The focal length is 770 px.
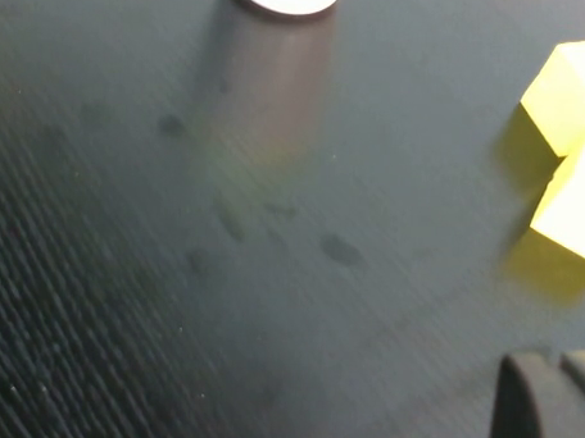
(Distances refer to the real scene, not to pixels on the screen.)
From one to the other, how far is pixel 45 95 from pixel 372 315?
166 mm

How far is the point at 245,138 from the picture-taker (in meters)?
0.34

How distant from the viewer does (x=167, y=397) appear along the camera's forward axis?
0.859ft

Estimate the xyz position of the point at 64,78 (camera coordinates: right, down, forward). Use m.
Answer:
(-0.100, -0.062, 0.335)

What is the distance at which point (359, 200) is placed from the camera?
0.33 m

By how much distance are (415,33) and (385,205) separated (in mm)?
117

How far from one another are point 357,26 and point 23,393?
0.25 meters

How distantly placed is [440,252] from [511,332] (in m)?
0.04

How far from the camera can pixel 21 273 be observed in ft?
0.90

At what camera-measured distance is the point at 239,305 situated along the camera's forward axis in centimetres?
28.8

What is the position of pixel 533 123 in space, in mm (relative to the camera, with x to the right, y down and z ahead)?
(115, -46, 384)

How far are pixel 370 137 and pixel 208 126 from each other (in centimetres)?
7.4

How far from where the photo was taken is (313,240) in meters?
0.31

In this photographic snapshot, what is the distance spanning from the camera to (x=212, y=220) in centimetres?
30.8

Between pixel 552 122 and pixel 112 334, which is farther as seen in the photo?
pixel 552 122

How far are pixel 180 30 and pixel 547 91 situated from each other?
17.5 cm

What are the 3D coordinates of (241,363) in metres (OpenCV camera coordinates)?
(-0.018, 0.051, 0.275)

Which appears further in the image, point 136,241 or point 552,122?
point 552,122

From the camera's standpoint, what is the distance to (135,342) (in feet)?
0.89

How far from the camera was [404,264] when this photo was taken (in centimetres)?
31.7
